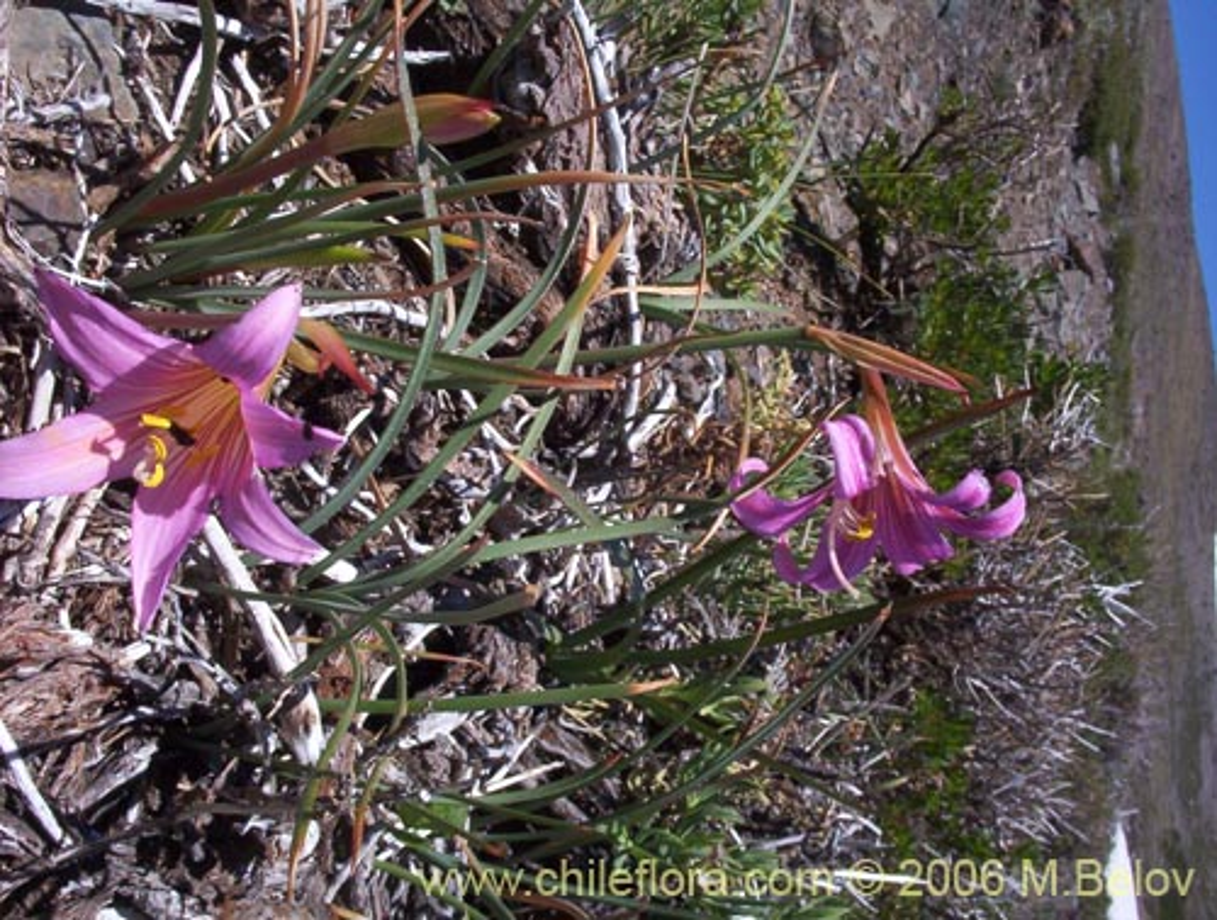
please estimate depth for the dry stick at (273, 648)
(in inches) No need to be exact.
16 inches
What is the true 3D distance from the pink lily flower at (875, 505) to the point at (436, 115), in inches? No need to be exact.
5 inches
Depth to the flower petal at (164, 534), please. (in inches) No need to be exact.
14 inches
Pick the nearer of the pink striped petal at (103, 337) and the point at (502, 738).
The pink striped petal at (103, 337)
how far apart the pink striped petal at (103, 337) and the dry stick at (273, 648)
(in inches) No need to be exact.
4 inches
